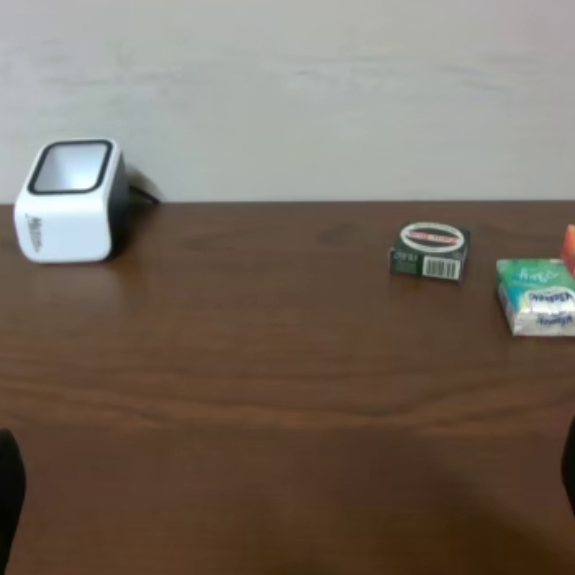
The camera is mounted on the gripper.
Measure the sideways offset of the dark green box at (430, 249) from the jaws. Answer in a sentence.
The arm's lateral step to align the jaws with the dark green box is 12.4 cm right.
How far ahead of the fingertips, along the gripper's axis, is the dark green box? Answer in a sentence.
Counting only the direction the gripper points, the dark green box is ahead of the jaw tips by 35.4 cm.
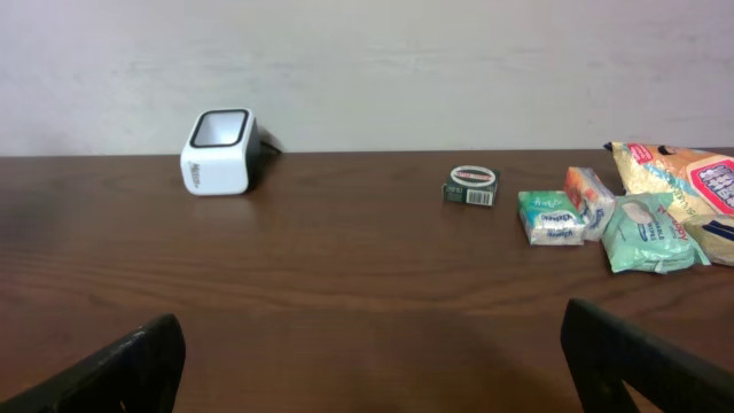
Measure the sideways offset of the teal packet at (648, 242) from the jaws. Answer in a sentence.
The arm's lateral step to align the jaws with the teal packet at (648, 242) is 26.2 cm right.
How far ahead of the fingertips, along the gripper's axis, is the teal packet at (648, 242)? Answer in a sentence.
Counting only the direction the gripper points, the teal packet at (648, 242) is ahead of the jaw tips by 22.6 cm.
